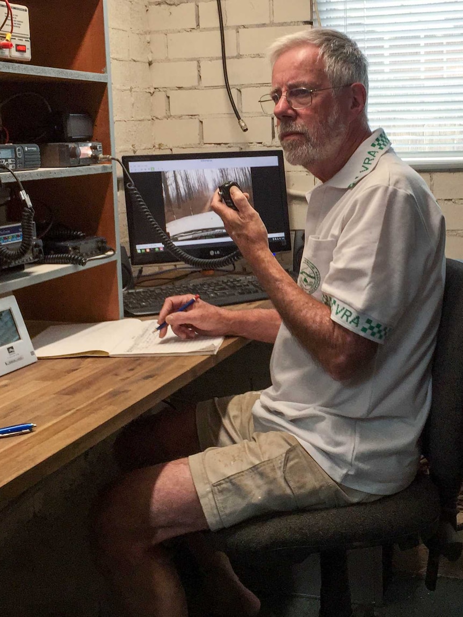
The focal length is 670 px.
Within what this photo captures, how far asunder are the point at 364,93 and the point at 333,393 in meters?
0.67

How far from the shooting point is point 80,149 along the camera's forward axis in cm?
158

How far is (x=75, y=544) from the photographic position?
190 centimetres

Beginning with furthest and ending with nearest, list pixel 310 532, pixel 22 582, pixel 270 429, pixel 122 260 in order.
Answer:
pixel 122 260
pixel 22 582
pixel 270 429
pixel 310 532

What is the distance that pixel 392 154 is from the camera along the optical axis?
1.37m

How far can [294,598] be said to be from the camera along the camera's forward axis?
1.96m

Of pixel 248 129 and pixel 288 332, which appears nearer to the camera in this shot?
pixel 288 332

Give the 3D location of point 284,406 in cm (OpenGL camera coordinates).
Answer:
(11, -21, -141)

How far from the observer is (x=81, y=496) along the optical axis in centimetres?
197

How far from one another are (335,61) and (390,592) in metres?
1.50

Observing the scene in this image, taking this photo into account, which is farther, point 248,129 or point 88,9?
point 248,129

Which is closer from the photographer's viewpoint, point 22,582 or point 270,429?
point 270,429

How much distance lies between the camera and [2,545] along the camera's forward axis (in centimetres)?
164

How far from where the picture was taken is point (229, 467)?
1.31 meters

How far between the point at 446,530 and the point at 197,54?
187 centimetres

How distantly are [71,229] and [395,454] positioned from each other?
98 centimetres

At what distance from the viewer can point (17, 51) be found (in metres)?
1.38

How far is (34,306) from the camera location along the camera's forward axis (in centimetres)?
186

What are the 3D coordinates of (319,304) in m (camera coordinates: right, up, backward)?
(0.17, 0.01, -1.29)

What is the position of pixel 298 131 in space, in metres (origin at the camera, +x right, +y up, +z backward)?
(0.15, 0.40, -1.49)

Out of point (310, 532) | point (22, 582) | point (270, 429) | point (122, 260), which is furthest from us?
point (122, 260)

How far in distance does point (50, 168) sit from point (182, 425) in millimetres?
701

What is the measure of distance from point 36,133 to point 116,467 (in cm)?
103
